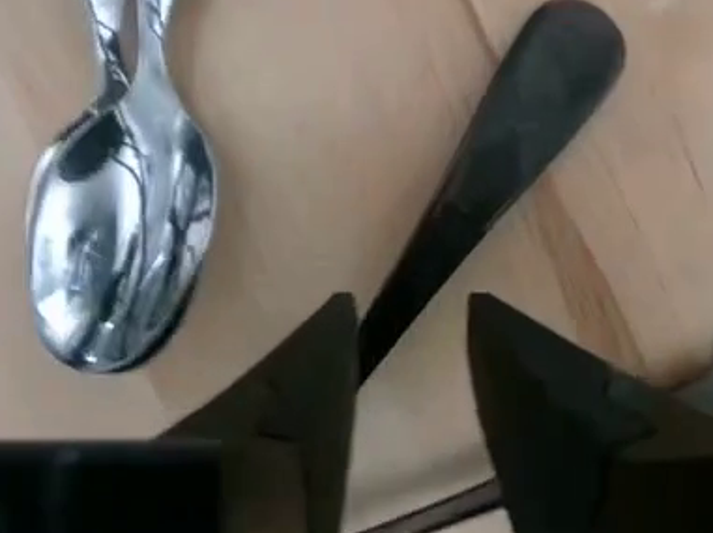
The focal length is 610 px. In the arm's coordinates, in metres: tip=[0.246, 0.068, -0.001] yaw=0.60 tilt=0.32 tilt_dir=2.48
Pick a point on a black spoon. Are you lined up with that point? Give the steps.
Black spoon: pixel (489, 161)
Going straight down, the gripper lands at: (424, 308)
Gap right in the picture ≈ 0.011 m
Gap up in the picture ≈ 0.027 m
Picture right, in the arm's axes = (cos(yaw), sin(yaw)) = (cos(0.60), sin(0.60)) = (0.825, 0.565)
Picture up, in the arm's axes = (-sin(yaw), cos(yaw)) = (-0.565, 0.825)
Move = gap right × picture right + gap up × picture up = 0.011 × (0.825, 0.565) + 0.027 × (-0.565, 0.825) = (-0.006, 0.028) m
Target = tip + move = (0.246, 0.068) + (-0.006, 0.028) = (0.240, 0.096) m
Length of the move = √((-0.006)² + 0.028²) = 0.029 m
Lined up (within 0.02 m)? 0.029 ≥ 0.02, so no
